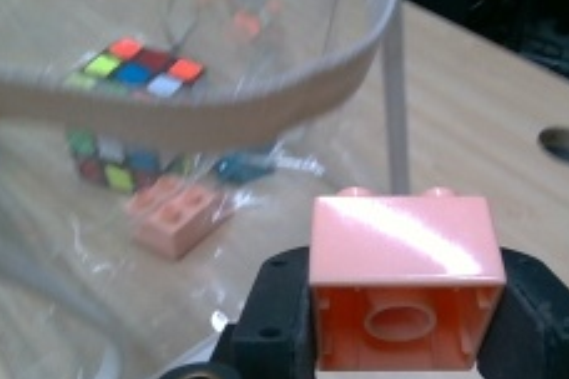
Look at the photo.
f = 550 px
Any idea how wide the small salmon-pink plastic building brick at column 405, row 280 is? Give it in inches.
1.2 inches.
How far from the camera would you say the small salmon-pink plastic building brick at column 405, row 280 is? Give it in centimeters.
8.5 centimeters.
